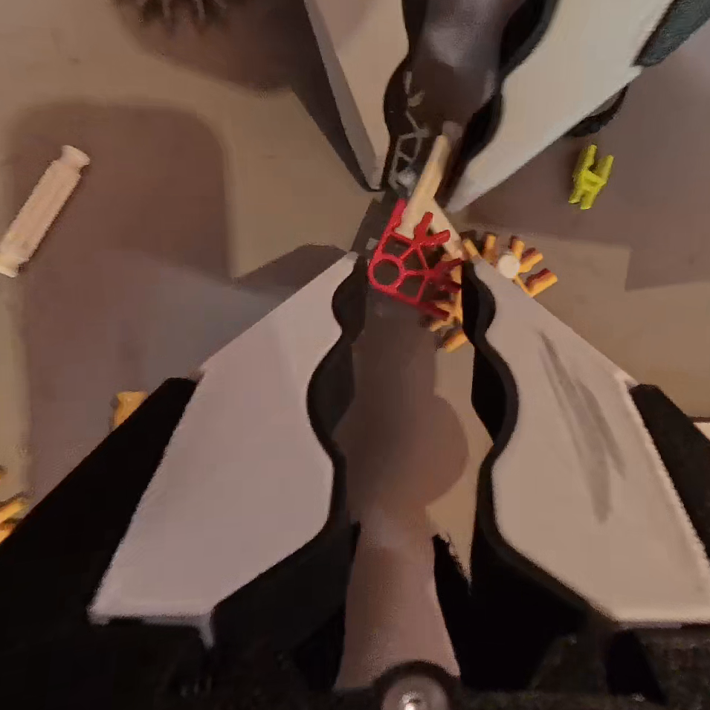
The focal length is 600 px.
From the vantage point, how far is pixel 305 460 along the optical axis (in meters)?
0.083

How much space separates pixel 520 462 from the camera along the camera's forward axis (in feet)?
0.262

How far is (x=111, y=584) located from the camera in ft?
0.230

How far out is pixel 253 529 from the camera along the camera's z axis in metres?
0.074

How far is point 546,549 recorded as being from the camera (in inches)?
2.70

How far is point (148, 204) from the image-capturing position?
15.6 centimetres
